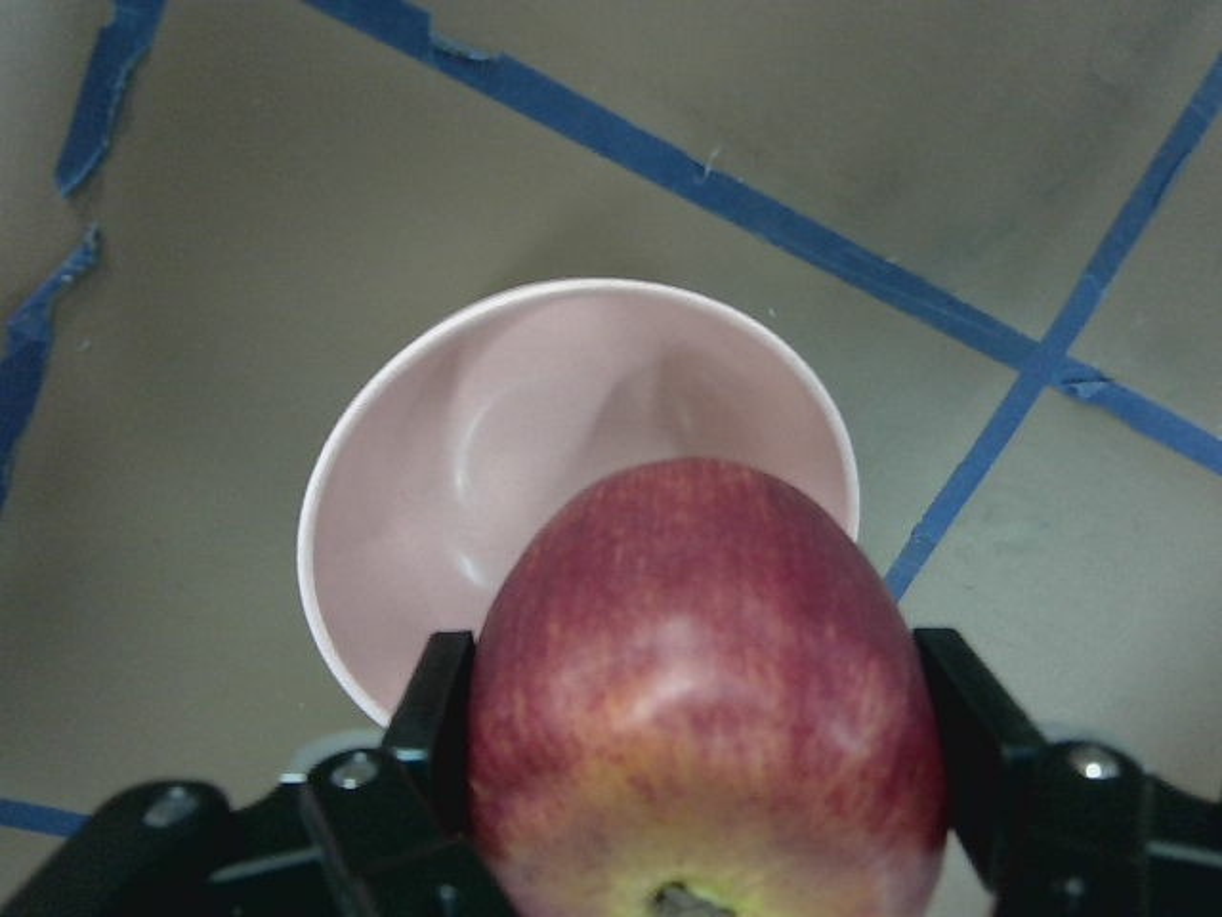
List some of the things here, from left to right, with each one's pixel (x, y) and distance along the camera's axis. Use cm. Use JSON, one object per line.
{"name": "blue tape", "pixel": [14, 814], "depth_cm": 24.9}
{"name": "blue tape", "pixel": [23, 365], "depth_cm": 20.4}
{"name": "blue tape", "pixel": [119, 48], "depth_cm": 18.3}
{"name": "blue tape", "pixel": [401, 25], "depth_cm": 19.2}
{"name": "pink bowl", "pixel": [430, 486], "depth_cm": 23.0}
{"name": "blue tape", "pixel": [1045, 365], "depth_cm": 25.6}
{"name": "blue tape", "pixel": [1081, 383], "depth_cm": 26.1}

